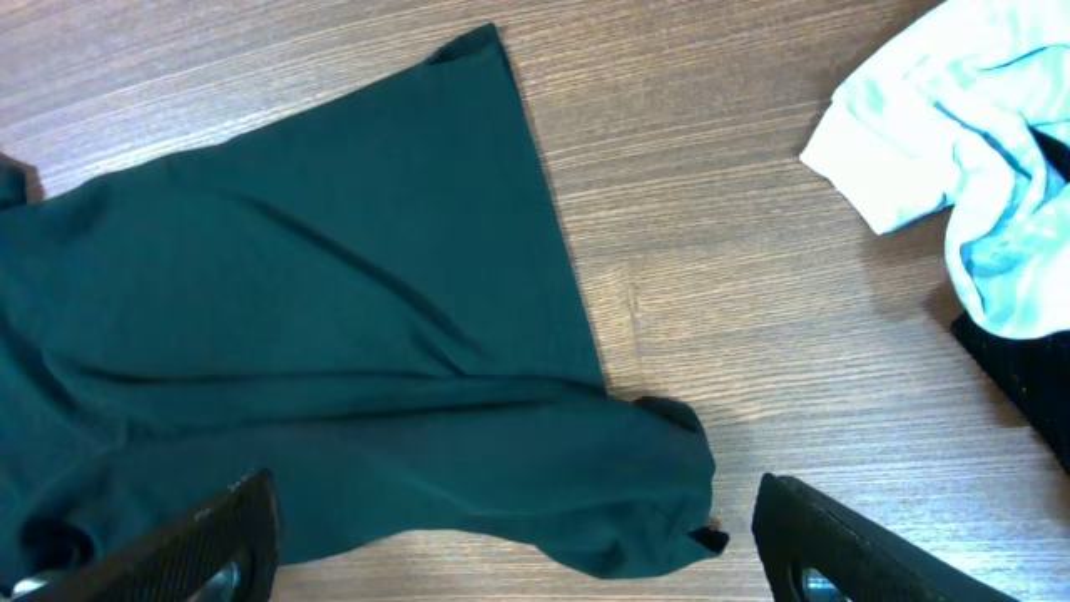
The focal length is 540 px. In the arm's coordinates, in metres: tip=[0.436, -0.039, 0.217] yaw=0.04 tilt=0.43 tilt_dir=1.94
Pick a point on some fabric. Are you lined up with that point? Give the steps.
Fabric: pixel (291, 308)
Where the gripper would land: (588, 352)
Offset right in the image ≈ -0.192 m
Offset up in the image ≈ 0.024 m
Image right, in the arm's axes = (cos(yaw), sin(yaw)) = (cos(0.04), sin(0.04)) = (0.999, 0.040)
Image up, in the arm's axes = (-sin(yaw), cos(yaw)) = (-0.040, 0.999)
Move = offset right * image right + offset up * image up = -0.192 * (0.999, 0.040) + 0.024 * (-0.040, 0.999) = (-0.193, 0.016) m
New position = tip + move = (0.436, -0.039) + (-0.193, 0.016) = (0.243, -0.023) m
Length of the move = sqrt((-0.193)^2 + 0.016^2) = 0.194 m
Lined up (within 0.02 m)? 0.194 >= 0.02, so no
